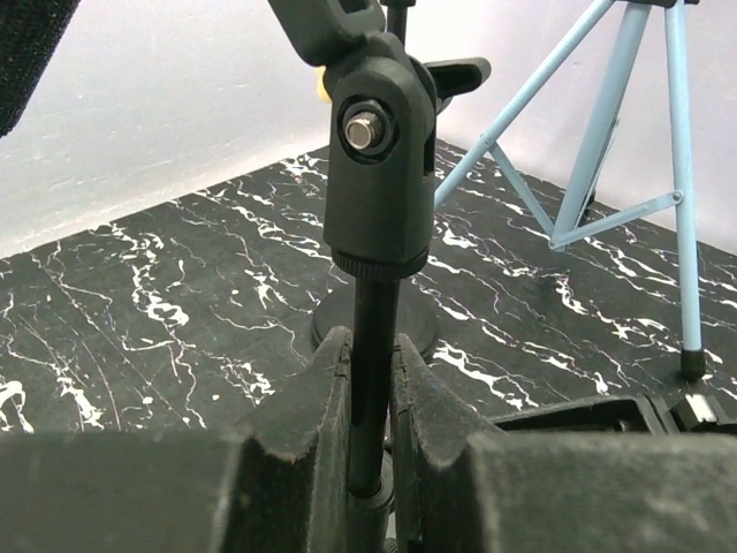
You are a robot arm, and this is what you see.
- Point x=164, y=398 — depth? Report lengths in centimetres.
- It's roughly 37.2 centimetres from the lens.
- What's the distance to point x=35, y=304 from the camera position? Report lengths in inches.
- 17.4 inches, roughly.
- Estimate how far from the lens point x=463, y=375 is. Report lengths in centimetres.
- The camera is 41.2 centimetres from point x=463, y=375.
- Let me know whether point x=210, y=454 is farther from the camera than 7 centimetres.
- no
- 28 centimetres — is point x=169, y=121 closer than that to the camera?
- no
